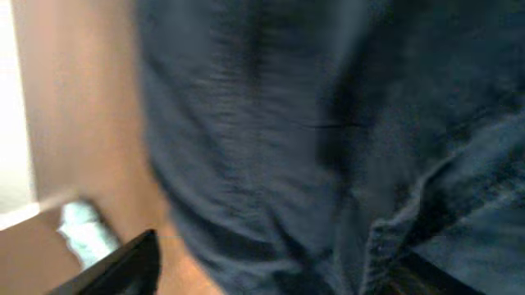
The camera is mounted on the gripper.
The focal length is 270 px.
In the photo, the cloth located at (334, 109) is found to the right of the gripper.
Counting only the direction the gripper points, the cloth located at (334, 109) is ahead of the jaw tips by 0.09 meters.
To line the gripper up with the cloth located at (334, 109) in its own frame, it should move 0.04 meters to the right and 0.02 meters up.
